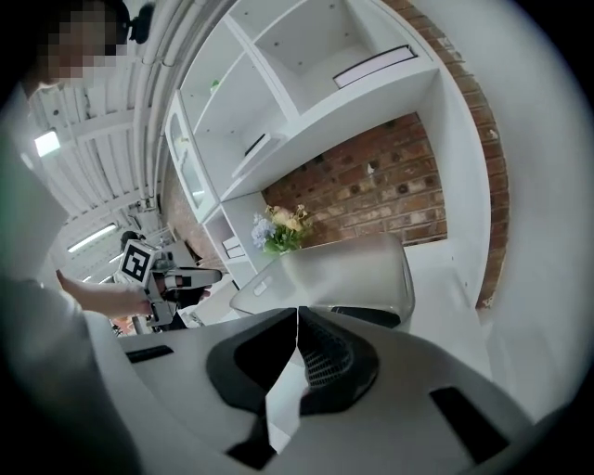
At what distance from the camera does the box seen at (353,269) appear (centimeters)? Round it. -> 38 cm
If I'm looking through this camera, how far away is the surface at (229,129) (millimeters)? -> 516 mm
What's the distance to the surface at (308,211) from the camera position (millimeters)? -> 672 mm
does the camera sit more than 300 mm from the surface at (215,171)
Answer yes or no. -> yes
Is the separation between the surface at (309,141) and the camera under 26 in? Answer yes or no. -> yes
